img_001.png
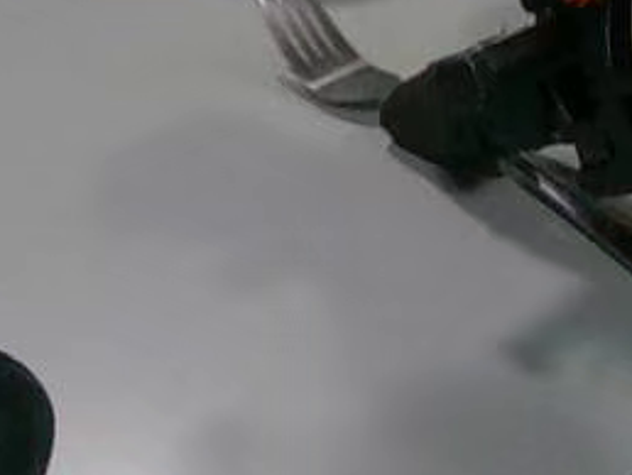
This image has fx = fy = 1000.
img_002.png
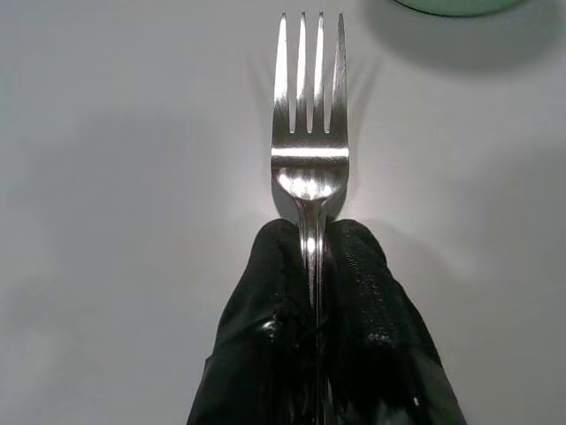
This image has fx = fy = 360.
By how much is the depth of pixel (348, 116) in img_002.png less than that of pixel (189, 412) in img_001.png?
11.6 cm
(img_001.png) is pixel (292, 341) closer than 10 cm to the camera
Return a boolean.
False
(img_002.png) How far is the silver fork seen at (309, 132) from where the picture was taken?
10.9 cm
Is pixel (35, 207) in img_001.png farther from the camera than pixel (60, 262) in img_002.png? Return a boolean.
True
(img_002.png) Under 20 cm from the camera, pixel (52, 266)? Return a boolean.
True
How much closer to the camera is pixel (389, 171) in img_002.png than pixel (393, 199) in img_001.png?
18.4 cm
